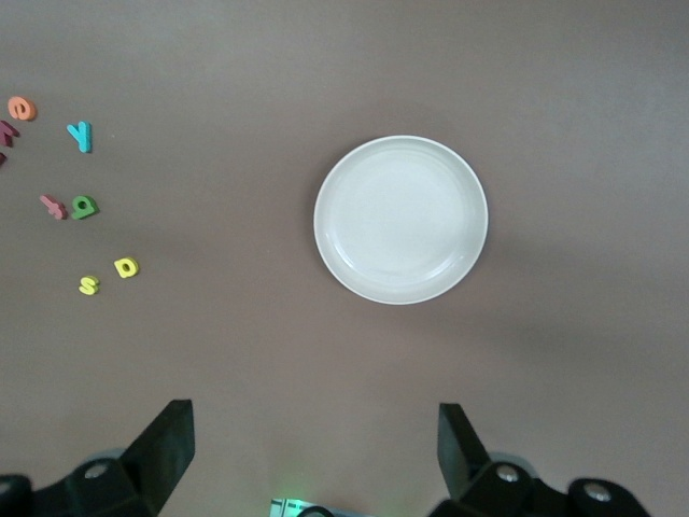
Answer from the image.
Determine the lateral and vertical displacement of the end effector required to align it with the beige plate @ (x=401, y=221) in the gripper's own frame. 7.8cm to the right, 6.7cm up
